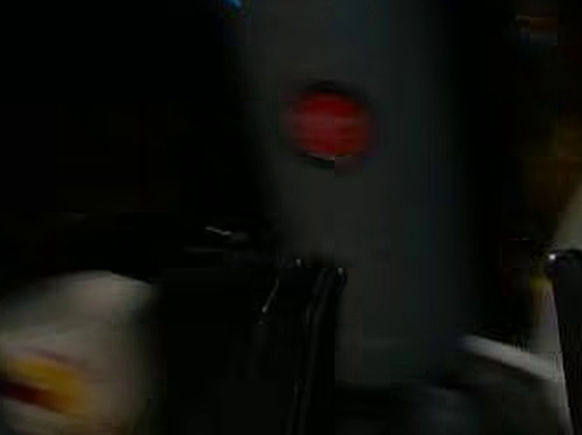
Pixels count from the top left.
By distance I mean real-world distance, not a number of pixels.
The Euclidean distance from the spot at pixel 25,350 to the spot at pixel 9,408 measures 3.5 cm.
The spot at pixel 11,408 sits 38.1 cm from the camera.
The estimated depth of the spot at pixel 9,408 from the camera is 38.1 cm.
